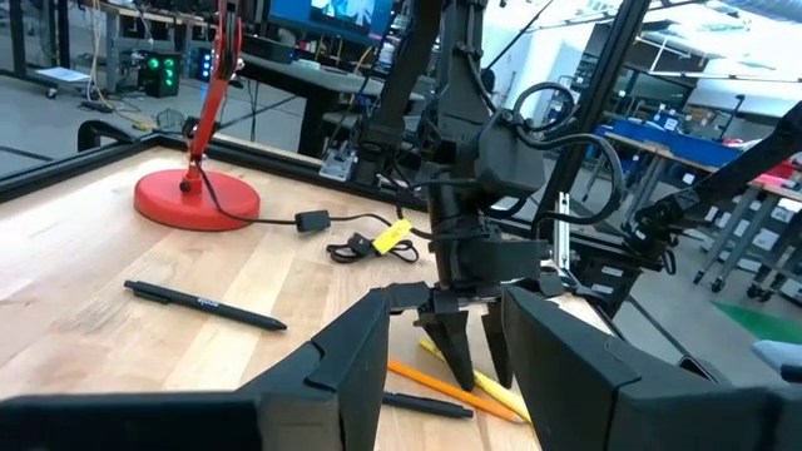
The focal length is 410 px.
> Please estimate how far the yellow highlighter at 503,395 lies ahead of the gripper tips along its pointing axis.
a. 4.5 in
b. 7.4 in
b. 7.4 in
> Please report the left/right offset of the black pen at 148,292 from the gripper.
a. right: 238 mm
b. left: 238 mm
b. left: 238 mm
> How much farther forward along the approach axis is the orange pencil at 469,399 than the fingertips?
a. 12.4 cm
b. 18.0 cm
b. 18.0 cm
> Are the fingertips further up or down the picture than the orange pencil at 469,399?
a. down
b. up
b. up
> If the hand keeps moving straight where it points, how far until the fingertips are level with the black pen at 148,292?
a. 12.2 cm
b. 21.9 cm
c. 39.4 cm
b. 21.9 cm
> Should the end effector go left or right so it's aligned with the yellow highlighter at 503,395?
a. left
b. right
b. right
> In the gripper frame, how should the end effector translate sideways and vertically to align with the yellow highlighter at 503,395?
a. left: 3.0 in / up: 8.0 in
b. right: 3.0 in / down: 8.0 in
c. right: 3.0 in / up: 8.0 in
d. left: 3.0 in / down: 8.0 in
b. right: 3.0 in / down: 8.0 in
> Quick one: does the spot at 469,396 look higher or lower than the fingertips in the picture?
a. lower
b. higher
a. lower
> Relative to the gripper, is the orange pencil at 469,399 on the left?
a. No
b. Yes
a. No
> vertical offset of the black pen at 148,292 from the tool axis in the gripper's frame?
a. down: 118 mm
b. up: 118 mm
a. down: 118 mm
